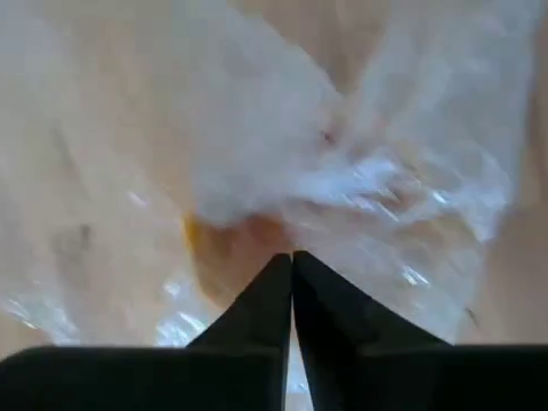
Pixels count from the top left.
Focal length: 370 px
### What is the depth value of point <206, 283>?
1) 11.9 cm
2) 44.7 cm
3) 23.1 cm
3

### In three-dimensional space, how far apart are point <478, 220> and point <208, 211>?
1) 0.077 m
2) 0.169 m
2

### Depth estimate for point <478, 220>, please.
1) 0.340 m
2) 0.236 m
2

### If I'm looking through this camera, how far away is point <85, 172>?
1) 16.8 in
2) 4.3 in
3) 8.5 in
3

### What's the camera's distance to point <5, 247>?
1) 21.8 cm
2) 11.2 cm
1

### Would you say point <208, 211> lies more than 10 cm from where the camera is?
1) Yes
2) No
1

